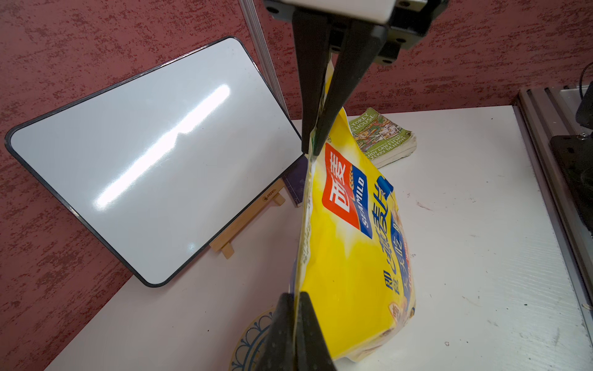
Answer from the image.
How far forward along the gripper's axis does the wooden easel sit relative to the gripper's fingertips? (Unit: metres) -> 0.241
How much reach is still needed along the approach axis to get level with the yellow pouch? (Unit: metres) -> 0.046
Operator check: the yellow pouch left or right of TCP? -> right
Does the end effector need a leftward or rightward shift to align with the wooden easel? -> left
